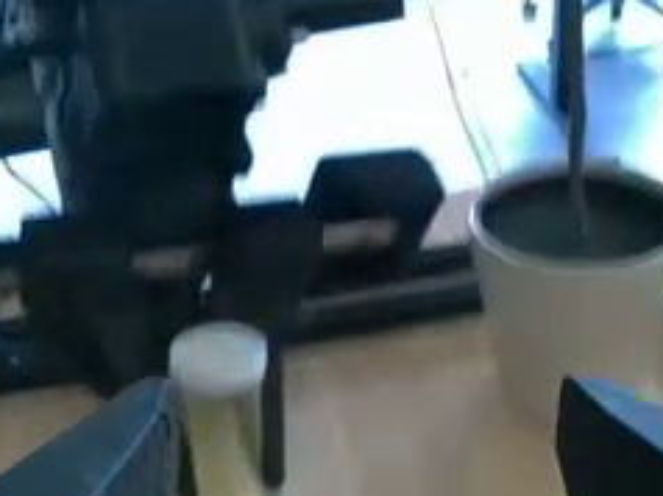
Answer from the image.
<question>From this photo, how wide is the white cap?</question>
<answer>29 mm</answer>
<question>Distance of the white cap from the lens?</question>
<answer>272 mm</answer>
